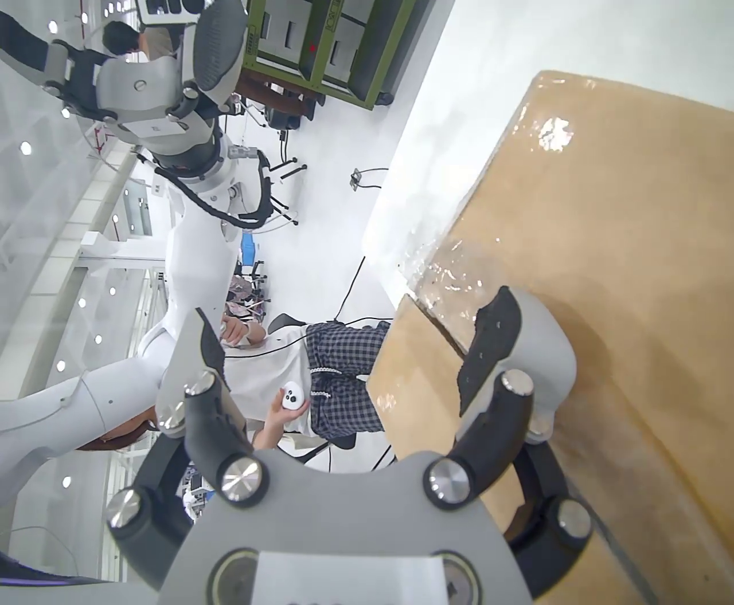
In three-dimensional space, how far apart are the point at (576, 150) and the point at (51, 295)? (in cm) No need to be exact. 550
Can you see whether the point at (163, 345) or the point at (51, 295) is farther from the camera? point at (51, 295)
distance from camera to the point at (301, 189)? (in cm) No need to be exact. 278
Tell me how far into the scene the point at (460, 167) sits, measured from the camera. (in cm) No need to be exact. 33
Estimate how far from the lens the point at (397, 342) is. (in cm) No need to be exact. 19
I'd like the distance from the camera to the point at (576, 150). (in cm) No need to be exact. 9
